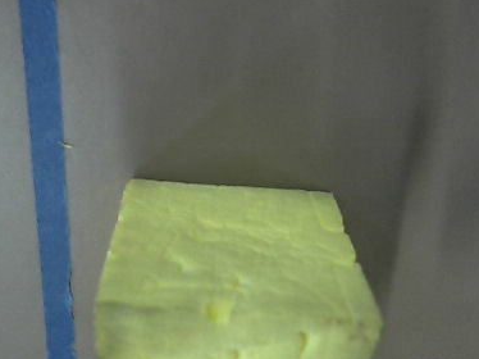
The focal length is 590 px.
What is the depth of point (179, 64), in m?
0.16
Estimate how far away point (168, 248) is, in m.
0.15
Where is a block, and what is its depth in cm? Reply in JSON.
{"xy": [233, 337], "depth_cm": 12.6}
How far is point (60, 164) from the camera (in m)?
0.18
